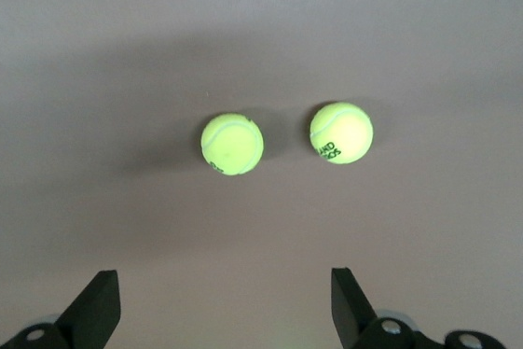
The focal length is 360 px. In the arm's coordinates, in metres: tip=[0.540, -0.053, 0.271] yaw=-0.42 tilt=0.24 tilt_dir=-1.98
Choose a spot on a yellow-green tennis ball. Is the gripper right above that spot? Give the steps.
Yellow-green tennis ball: pixel (231, 137)
Spot straight below the gripper: (235, 124)
Error right in the picture ≈ -0.004 m
Error up in the picture ≈ -0.011 m
Picture right, in the arm's axes = (cos(yaw), sin(yaw)) = (cos(-0.42), sin(-0.42)) = (0.913, -0.408)
Picture up, in the arm's axes = (-sin(yaw), cos(yaw)) = (0.408, 0.913)
Move = error right × picture right + error up × picture up = -0.004 × (0.913, -0.408) + (-0.011) × (0.408, 0.913) = (-0.008, -0.008) m
New position = tip + move = (0.540, -0.053) + (-0.008, -0.008) = (0.532, -0.061) m
Length of the move = √((-0.008)² + (-0.008)²) = 0.011 m
Lined up (within 0.02 m)? 0.011 < 0.02, so yes
